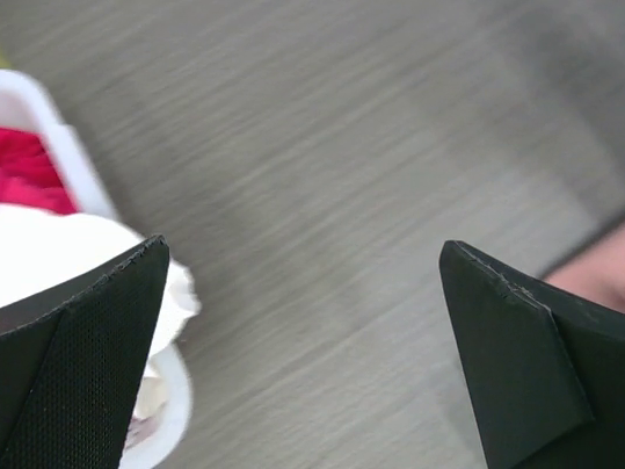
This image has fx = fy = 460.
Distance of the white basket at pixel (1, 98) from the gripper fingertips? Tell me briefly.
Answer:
Around 26.1 cm, I'd say.
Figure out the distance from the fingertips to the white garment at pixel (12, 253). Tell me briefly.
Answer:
Approximately 18.9 cm.
